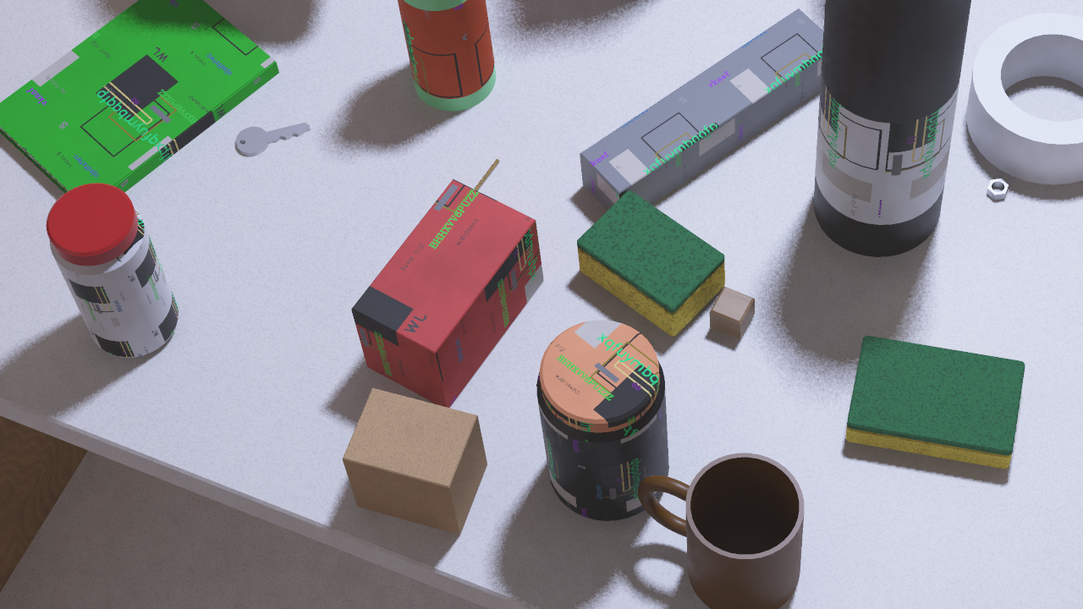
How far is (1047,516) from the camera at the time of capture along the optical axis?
1.401 metres

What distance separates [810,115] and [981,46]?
12.9 cm

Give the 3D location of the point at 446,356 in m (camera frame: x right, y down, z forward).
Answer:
(-0.062, 0.034, 1.427)

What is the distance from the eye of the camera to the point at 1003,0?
5.318 feet

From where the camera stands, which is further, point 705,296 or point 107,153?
point 107,153

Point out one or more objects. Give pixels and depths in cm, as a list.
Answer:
- box (415, 460): 137.7 cm
- jar (602, 418): 131.0 cm

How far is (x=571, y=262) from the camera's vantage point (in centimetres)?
152.8

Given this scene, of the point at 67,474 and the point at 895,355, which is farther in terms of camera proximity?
the point at 67,474

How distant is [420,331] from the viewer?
1.417 m

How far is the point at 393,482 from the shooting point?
1386mm

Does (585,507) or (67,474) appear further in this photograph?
(67,474)

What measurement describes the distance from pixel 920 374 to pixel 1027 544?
12.9cm

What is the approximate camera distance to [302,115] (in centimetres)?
161.2

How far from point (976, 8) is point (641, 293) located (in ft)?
1.179

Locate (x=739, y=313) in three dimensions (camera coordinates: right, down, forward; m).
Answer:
(0.132, 0.006, 1.470)

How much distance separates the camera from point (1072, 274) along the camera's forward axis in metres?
1.493

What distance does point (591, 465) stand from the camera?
135.1cm
